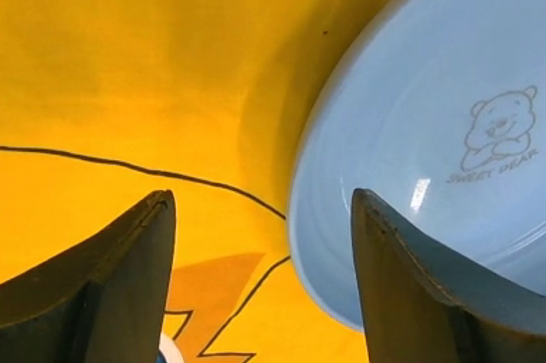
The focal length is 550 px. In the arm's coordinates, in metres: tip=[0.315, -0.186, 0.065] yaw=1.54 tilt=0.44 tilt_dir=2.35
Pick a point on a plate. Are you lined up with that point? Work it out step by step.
Plate: pixel (518, 103)
Spot straight below the gripper: (218, 117)
Gap right in the picture ≈ 0.123 m
Gap up in the picture ≈ -0.014 m, after correcting for the viewing angle (in raw pixels, the point is above the landing spot)
Picture right, in the arm's axes = (cos(yaw), sin(yaw)) = (cos(1.54), sin(1.54)) = (0.031, 1.000)
Picture up, in the arm's axes = (-sin(yaw), cos(yaw)) = (-1.000, 0.031)
Move = gap right · picture right + gap up · picture up = 0.123 · (0.031, 1.000) + (-0.014) · (-1.000, 0.031) = (0.018, 0.123) m
Goal = tip + move = (0.315, -0.186) + (0.018, 0.123) = (0.333, -0.063) m
Length of the move = √(0.018² + 0.123²) = 0.124 m
Lined up (within 0.02 m)? 0.124 ≥ 0.02, so no
